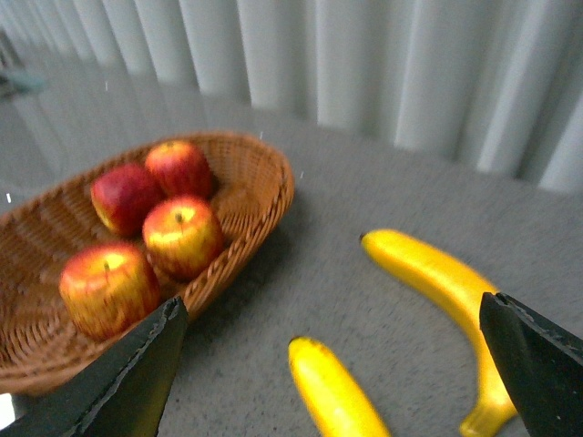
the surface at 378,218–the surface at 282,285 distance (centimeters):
16.0
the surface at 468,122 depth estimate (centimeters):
49.0
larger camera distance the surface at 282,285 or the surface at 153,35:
surface at 153,35
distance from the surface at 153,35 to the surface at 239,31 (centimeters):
22.8
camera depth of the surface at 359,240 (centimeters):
42.5
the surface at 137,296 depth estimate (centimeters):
29.0
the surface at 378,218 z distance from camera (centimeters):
45.8
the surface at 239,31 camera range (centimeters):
62.7
